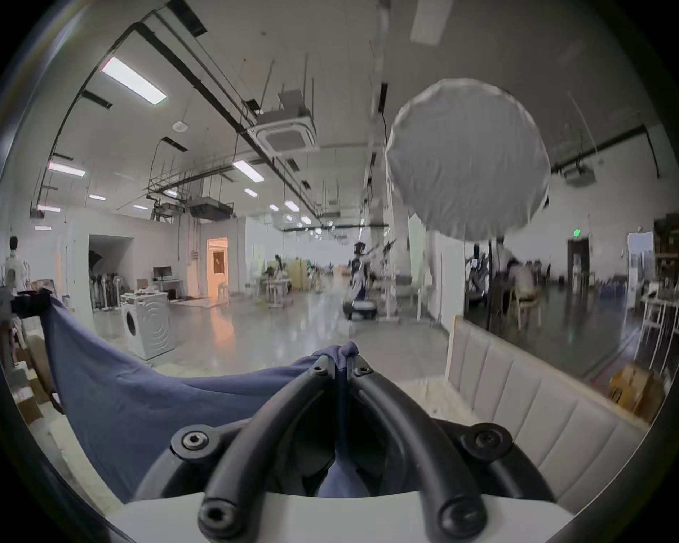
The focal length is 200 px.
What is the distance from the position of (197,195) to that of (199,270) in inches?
115.75

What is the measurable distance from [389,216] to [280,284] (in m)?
4.008

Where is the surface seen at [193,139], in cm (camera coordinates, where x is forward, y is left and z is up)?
(440.8, 457.0, 409.7)

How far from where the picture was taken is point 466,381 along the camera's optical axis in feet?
2.542

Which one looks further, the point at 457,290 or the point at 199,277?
the point at 199,277

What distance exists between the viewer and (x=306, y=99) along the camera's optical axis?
12.766 feet

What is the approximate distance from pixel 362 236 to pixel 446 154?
707.1 centimetres

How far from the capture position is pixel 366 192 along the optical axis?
308.33 inches

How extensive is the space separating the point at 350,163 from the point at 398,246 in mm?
3795

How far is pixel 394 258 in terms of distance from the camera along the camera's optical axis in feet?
19.207

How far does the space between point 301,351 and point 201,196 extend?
708.6cm

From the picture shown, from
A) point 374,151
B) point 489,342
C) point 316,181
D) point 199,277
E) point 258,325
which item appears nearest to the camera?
point 489,342

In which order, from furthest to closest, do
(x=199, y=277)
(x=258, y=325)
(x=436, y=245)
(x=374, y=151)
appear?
(x=199, y=277) > (x=374, y=151) > (x=258, y=325) > (x=436, y=245)

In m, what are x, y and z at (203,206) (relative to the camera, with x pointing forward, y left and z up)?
(5.750, 4.637, 2.198)

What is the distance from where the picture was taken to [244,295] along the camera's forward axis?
22.260 feet

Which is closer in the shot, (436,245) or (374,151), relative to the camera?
(436,245)

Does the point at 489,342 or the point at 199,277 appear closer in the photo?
the point at 489,342

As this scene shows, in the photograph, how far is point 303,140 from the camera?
9.831 feet

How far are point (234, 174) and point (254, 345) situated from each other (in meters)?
6.632

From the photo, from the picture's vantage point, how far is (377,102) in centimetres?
310.2

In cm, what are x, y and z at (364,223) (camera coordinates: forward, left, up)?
(794.5, -101.0, 189.2)

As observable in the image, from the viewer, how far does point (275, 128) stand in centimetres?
255.9

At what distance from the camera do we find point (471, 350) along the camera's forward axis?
0.775 m
